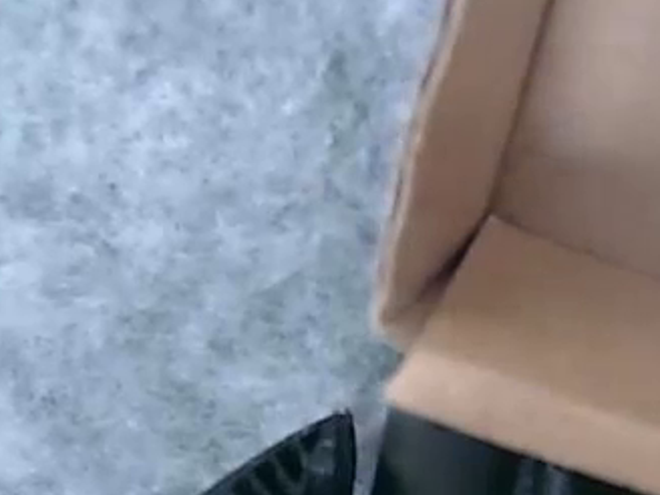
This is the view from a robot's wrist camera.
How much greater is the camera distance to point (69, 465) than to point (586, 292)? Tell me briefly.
1.7 in farther.
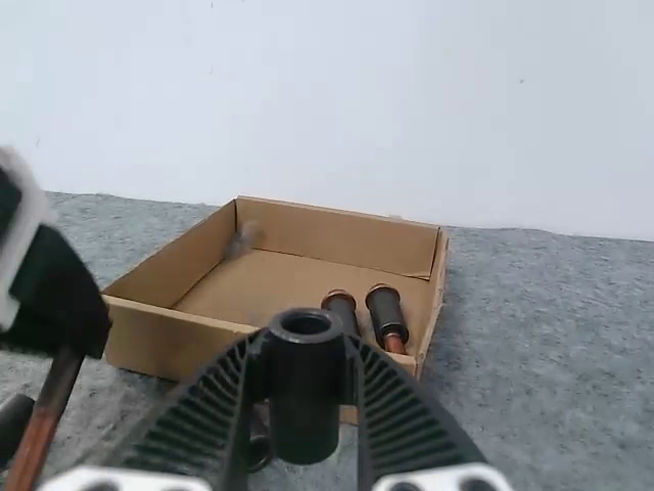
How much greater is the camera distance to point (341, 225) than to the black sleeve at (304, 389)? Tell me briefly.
8.2 in farther.
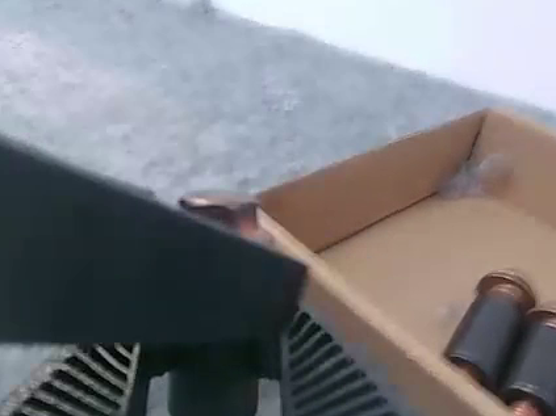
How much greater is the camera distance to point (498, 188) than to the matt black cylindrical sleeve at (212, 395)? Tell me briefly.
6.7 in farther.
